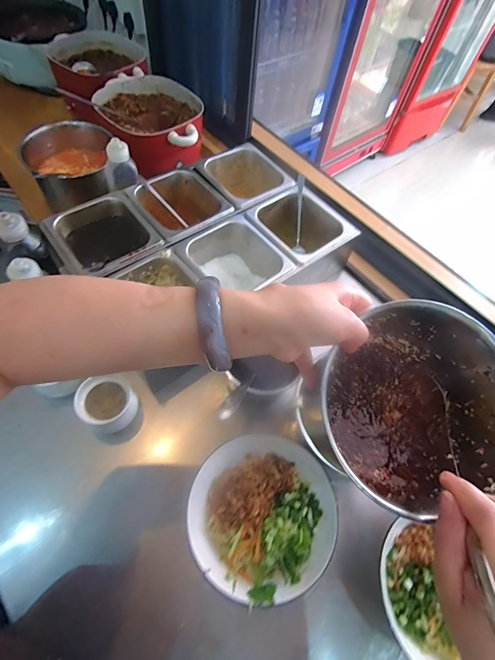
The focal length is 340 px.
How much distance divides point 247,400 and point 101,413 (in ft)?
0.80

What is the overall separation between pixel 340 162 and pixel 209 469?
7.242ft

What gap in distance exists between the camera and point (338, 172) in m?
2.23

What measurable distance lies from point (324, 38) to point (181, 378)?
1.72m

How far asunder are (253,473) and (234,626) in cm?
20.2

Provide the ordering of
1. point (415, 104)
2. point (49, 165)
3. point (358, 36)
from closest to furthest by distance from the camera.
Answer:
point (49, 165), point (358, 36), point (415, 104)

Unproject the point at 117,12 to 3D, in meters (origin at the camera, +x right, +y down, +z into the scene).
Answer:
(-0.402, -0.979, 1.050)

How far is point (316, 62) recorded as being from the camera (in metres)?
1.59

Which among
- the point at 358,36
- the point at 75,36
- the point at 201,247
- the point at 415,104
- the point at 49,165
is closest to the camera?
the point at 201,247

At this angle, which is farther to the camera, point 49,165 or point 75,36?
point 75,36

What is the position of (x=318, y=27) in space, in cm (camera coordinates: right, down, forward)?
(30.6, -131.0, 147.4)

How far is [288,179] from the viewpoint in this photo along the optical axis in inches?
29.70

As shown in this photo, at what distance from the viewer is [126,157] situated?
27.36 inches

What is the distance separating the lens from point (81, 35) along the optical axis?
0.96 m

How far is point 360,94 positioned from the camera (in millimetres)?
1964

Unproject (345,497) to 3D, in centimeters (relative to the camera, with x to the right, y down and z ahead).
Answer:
(16.0, 27.4, 55.7)

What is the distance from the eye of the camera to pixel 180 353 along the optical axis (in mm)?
259

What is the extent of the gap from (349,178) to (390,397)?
7.538ft

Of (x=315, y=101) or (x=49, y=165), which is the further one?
(x=315, y=101)

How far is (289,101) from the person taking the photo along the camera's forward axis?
169.9 cm

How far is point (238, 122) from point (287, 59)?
0.87m

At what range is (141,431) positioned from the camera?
0.59 metres

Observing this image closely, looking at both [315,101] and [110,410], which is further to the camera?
[315,101]
